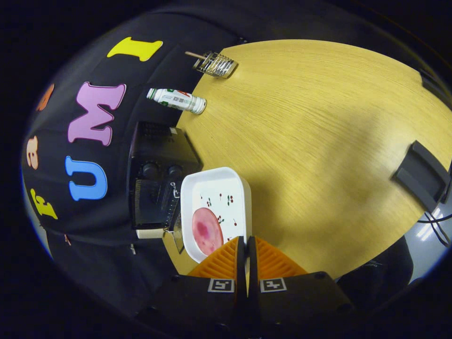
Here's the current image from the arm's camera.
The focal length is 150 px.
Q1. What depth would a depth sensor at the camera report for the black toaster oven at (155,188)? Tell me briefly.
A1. 37.7 centimetres from the camera.

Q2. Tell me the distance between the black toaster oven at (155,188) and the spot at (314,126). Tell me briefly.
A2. It comes to 38.7 centimetres.

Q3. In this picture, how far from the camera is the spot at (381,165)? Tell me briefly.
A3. The depth is 11.7 centimetres.

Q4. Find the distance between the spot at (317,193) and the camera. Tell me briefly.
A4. 18.5 centimetres or so.

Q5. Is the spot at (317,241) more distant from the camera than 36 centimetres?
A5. No

